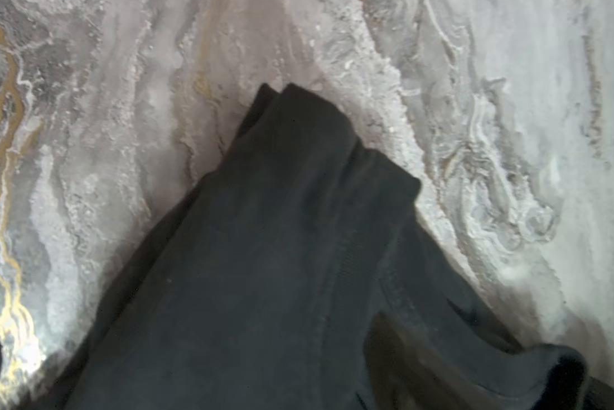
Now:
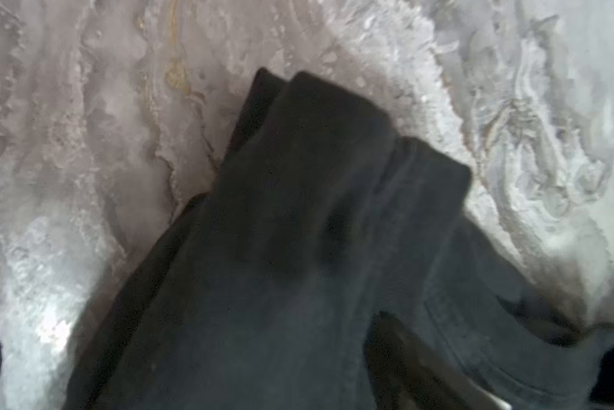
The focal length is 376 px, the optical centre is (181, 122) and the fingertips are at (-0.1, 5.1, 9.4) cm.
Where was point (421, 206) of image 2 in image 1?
[377, 201]
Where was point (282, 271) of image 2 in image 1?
[269, 229]
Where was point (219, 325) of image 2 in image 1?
[216, 260]
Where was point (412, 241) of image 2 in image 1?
[370, 228]
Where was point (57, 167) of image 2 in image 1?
[110, 138]
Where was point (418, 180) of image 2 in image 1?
[375, 179]
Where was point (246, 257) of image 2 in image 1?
[242, 211]
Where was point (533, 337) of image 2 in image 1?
[479, 340]
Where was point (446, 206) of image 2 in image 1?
[397, 204]
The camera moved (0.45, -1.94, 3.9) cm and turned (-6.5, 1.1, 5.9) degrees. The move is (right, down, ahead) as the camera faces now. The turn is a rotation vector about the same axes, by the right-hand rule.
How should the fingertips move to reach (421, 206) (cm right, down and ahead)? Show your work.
Match in image 1: (377, 201)
Lens distortion: small
Corrected for the turn = (377, 201) rotated by (6.5, -1.1, -5.9) degrees = (370, 137)
Shift in y = 137 - 206 = -69 px
Pixels from centre = 137 - 122 = 15 px
Depth = (focal length * move down - pixels from centre * move ahead) / shift = (376 * (-1.94) - 15 * 3.9) / (-69) = (-729.44 - 58.5) / (-69) = -787.94 / (-69) = 11.4 cm
Right of the camera = (x - centre x) * depth / focal length = (421 - 181) * 11.4 / 376 = 7.3 cm
Down from the camera = (y - centre y) * depth / focal length = (206 - 122) * 11.4 / 376 = 2.5 cm
Offset = (right, down, depth) - fingertips = (7.3, 2.5, 11.4) - (-0.1, 5.1, 9.4) = (7.4, -2.6, 2.0) cm
Between the fingers? no
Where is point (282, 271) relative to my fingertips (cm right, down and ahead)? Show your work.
Match in image 1: (269, 229)
Lens distortion: small
Corrected for the turn = (269, 229) rotated by (6.5, -1.1, -5.9) degrees = (267, 175)
Shift in y = 175 - 271 = -96 px
Pixels from centre = 175 - 122 = 53 px
Depth = (focal length * move down - pixels from centre * move ahead) / shift = (376 * (-1.94) - 53 * 3.9) / (-96) = (-729.44 - 206.7) / (-96) = -936.14 / (-96) = 9.8 cm
Right of the camera ≈ 2.6 cm
Down from the camera ≈ 3.6 cm
Offset = (right, down, depth) - fingertips = (2.6, 3.6, 9.8) - (-0.1, 5.1, 9.4) = (2.7, -1.5, 0.4) cm
Between the fingers? maybe
